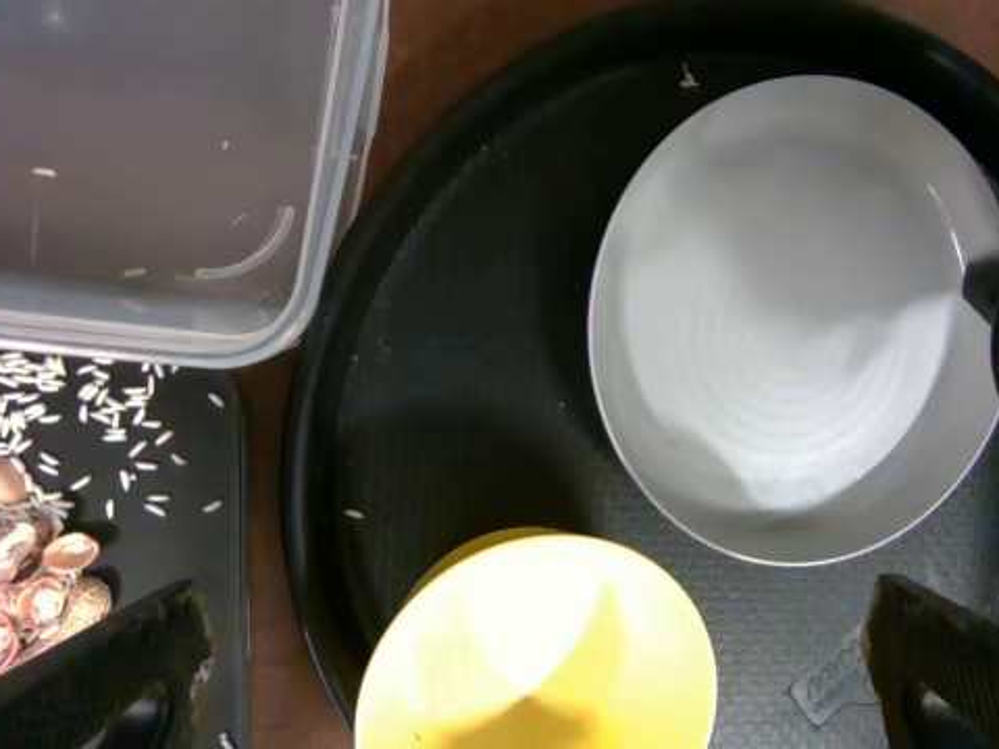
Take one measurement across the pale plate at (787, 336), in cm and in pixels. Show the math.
Actual size ≈ 18.8 cm
Opposite edges: (780, 562), (812, 78)
Size in pixels = √((812 − 780)² + (562 − 78)²) = 485 px
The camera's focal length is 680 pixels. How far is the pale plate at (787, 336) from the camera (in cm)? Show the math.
Distance = focal length × actual size / size in pixels = 680 × 18.8 / 485 = 26.4 cm
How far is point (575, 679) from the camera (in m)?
0.27
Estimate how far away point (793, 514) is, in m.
0.28
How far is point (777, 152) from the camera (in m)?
0.27
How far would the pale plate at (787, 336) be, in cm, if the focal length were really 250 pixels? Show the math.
Distance = focal length × actual size / size in pixels = 250 × 18.8 / 485 = 9.7 cm
